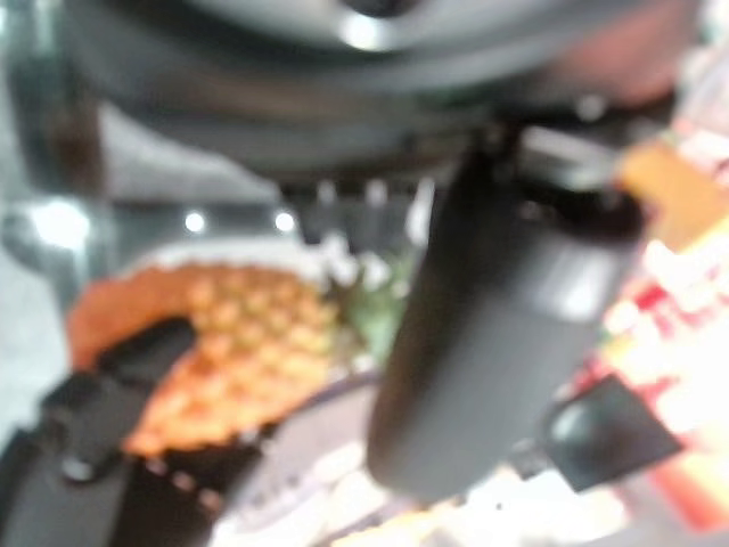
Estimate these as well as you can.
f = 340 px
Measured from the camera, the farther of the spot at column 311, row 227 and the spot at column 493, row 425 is the spot at column 311, row 227.
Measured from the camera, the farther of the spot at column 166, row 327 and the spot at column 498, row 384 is the spot at column 166, row 327.
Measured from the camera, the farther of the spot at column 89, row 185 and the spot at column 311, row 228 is the spot at column 89, row 185.
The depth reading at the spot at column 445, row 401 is 68 mm.
